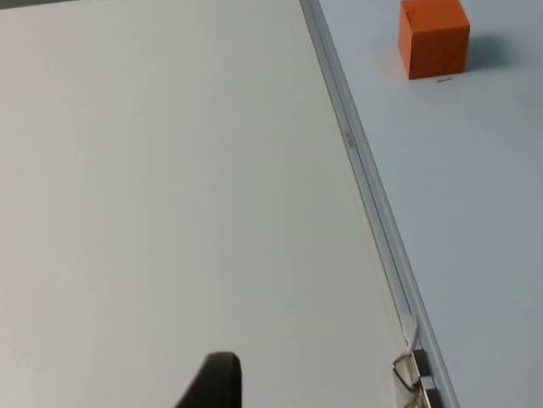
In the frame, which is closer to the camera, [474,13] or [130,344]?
[130,344]

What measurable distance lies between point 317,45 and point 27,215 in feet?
1.028

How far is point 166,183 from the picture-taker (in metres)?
0.551

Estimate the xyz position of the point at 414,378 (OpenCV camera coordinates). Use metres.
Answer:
(0.089, 0.108, 0.416)

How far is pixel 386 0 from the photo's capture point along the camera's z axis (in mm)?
692

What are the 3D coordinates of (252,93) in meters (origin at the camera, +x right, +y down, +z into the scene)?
(-0.018, -0.103, 0.622)

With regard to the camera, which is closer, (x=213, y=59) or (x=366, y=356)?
(x=366, y=356)

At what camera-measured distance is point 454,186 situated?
518 millimetres

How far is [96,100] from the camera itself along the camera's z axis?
0.630 m

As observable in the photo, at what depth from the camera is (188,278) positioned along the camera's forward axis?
485 mm

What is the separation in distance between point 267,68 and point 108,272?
0.264 meters

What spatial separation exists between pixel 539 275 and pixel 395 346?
0.113 m

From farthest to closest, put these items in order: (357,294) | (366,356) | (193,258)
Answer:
(193,258), (357,294), (366,356)

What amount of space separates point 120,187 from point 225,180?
0.087 meters

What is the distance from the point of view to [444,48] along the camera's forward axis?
579 millimetres

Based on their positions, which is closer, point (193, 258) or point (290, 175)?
point (193, 258)

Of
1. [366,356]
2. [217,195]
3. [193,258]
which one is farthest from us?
[217,195]

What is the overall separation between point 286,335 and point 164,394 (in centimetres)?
8.8

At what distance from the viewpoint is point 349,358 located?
43.4 cm

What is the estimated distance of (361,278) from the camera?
474 millimetres

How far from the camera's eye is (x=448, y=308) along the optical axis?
1.466 feet

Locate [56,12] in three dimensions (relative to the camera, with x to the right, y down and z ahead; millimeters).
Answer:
(-235, -209, 737)

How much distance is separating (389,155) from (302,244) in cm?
11.2
